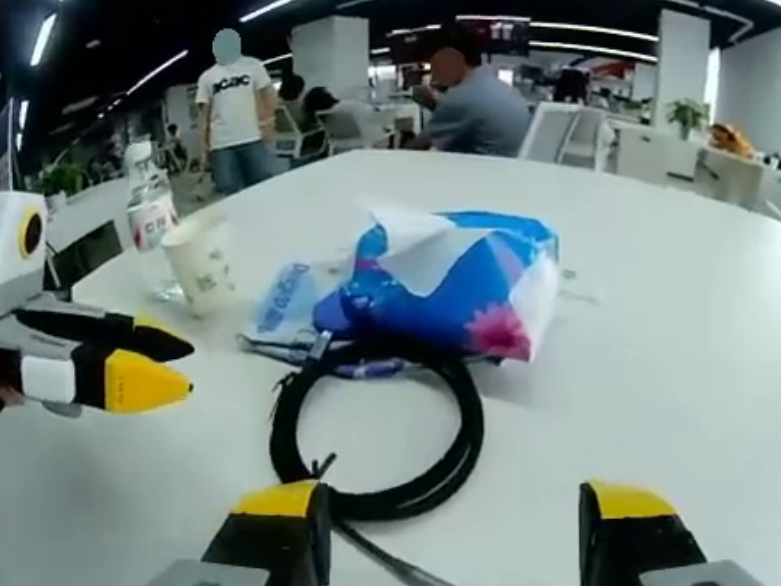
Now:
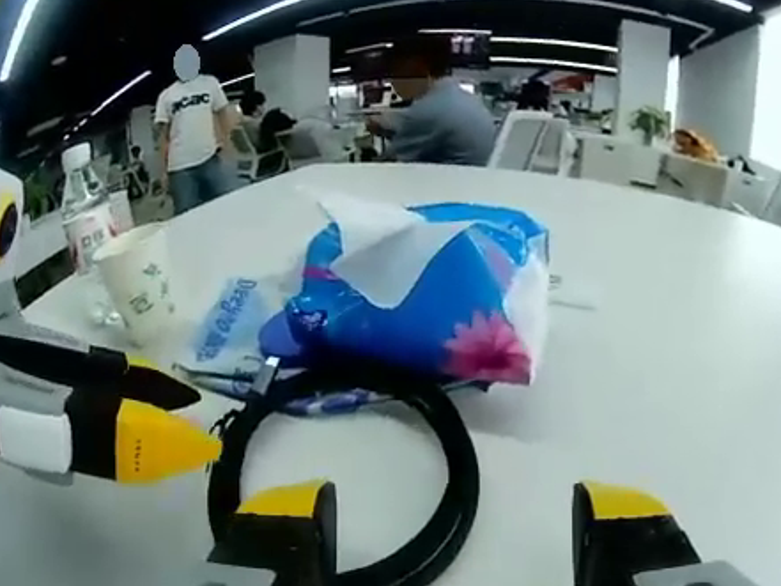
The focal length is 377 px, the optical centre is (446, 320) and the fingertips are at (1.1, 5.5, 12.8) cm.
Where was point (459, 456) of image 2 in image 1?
[470, 411]
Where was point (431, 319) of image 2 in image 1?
[456, 306]
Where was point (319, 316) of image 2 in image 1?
[366, 299]
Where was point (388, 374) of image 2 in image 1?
[420, 347]
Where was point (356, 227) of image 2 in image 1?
[399, 231]
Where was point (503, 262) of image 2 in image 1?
[514, 264]
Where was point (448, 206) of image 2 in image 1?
[475, 214]
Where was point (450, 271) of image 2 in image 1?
[472, 269]
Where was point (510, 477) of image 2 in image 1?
[514, 435]
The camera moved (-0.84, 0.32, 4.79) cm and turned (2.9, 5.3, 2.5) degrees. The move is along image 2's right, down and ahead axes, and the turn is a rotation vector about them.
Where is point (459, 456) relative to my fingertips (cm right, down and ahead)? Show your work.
Match in image 1: (470, 411)
Lens distortion: too large to triangulate
Depth ≈ 15.1 cm
Right of the camera ≈ 0.5 cm
Down from the camera ≈ 5.7 cm
Offset = (right, down, depth) - fingertips = (0.5, 5.7, 15.1) - (1.1, 5.5, 12.8) = (-0.6, 0.2, 2.3) cm
Between the fingers? no
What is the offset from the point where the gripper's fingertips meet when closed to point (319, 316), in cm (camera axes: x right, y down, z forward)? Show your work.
Match in image 1: (366, 299)
Lens distortion: too large to triangulate
Depth ≈ 18.7 cm
Right of the camera ≈ -6.6 cm
Down from the camera ≈ -0.2 cm
Offset = (right, down, depth) - fingertips = (-6.6, -0.2, 18.7) - (1.1, 5.5, 12.8) = (-7.7, -5.7, 5.9) cm
Between the fingers? no
